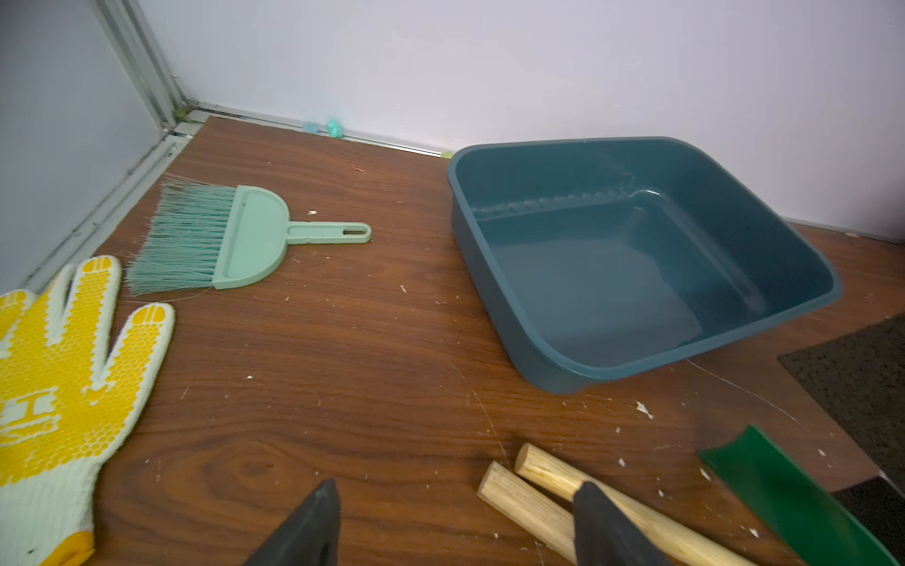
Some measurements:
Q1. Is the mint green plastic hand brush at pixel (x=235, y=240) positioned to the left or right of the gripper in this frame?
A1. Left

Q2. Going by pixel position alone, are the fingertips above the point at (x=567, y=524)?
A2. Yes

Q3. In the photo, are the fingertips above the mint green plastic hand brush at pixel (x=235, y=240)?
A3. No

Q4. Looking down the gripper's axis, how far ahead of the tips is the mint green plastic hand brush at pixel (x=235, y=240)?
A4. Approx. 0.228 m

